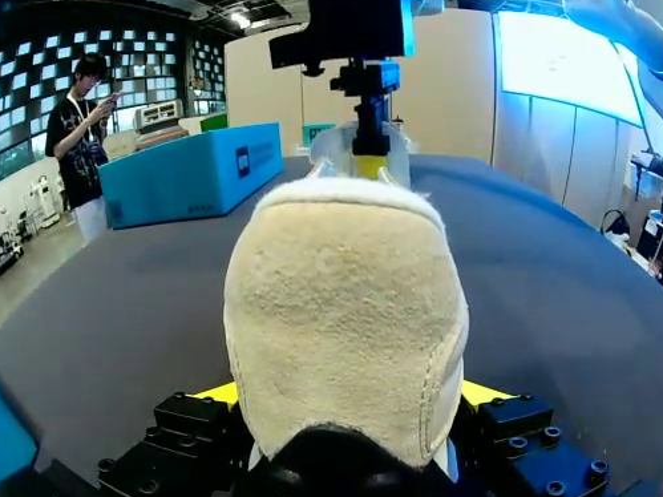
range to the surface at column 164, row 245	0.36 m.
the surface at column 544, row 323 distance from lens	0.17 m.
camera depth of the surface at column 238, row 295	0.06 m.
